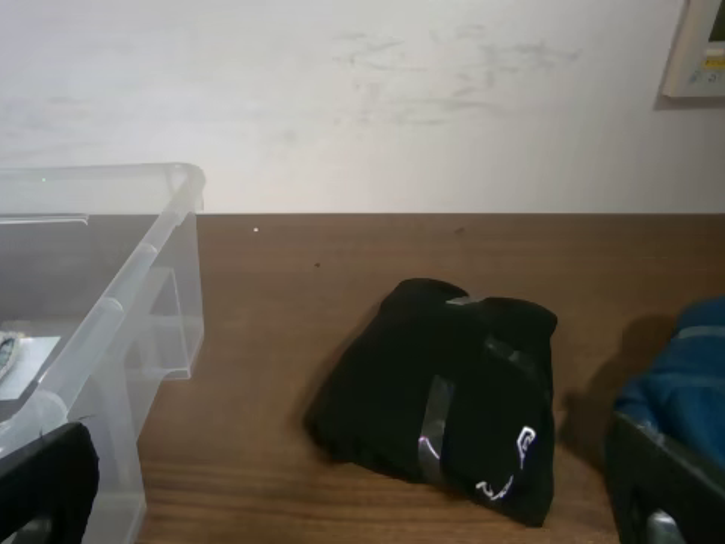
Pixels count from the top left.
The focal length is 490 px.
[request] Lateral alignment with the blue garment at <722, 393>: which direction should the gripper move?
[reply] right
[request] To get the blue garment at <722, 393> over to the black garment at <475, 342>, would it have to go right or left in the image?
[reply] left
